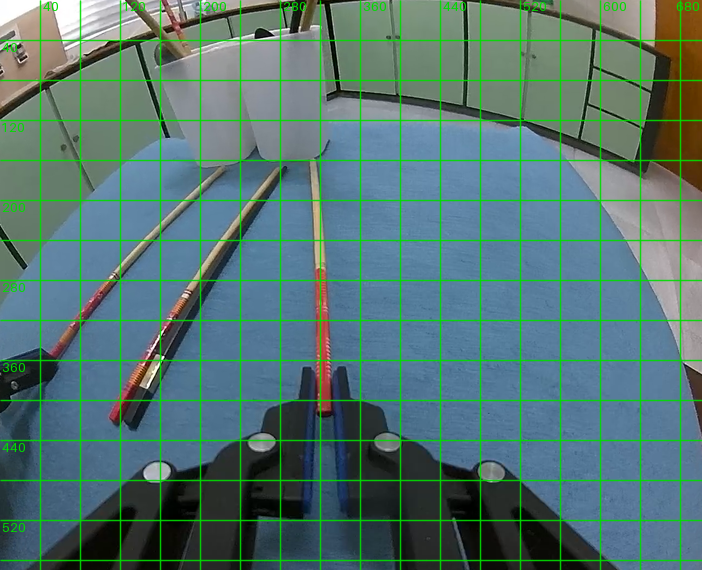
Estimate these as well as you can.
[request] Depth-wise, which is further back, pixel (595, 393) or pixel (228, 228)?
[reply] pixel (228, 228)
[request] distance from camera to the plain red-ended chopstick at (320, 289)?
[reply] 17.5 centimeters
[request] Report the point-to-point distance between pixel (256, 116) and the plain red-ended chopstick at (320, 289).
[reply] 18.9 centimeters
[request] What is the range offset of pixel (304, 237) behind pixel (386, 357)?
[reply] 6.5 centimeters
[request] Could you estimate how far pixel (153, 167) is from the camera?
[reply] 34.4 centimeters
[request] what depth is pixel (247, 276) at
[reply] 19.5 centimeters
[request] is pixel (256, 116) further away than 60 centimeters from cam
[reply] no
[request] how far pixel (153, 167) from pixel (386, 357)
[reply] 37.0 centimeters
